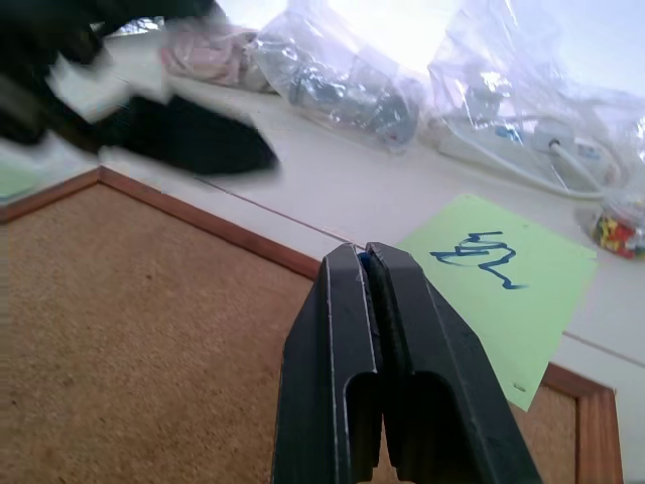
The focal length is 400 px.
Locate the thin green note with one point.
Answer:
(502, 286)

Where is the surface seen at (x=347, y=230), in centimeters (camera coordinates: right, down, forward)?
(2.4, -1.0, 31.6)

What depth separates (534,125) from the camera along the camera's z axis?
402 mm

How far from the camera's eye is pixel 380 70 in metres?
0.498

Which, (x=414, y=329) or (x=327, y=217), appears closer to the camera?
(x=414, y=329)

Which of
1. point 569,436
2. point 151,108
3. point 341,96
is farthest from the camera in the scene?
point 341,96

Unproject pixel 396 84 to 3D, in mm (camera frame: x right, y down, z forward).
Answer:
(95, -191, 474)

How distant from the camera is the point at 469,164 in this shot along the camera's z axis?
43.4 centimetres

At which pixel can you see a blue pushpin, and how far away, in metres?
[364,258], 0.087 metres

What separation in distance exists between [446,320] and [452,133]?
404mm

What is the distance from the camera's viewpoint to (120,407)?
0.577 feet

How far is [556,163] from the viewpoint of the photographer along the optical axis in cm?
40.2

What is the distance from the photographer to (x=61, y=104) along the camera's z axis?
5.08 inches

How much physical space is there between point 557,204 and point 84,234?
0.432 metres

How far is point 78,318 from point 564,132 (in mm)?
451

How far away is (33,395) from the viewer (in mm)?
175

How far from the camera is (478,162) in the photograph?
0.429 meters

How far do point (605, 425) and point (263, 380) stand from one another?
0.173m

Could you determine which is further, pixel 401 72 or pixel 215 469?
pixel 401 72
